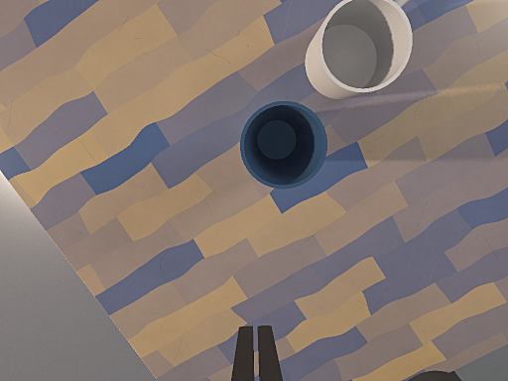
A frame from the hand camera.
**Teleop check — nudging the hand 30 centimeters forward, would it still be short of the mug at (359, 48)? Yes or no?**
No.

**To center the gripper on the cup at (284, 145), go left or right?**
Right.

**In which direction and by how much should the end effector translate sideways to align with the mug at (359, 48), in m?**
Right: 0.108 meters.

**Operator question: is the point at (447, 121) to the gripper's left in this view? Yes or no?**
No.

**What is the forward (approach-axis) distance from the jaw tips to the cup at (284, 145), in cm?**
About 22.0 centimeters.

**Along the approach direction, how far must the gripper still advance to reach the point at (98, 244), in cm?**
About 23.0 centimeters.

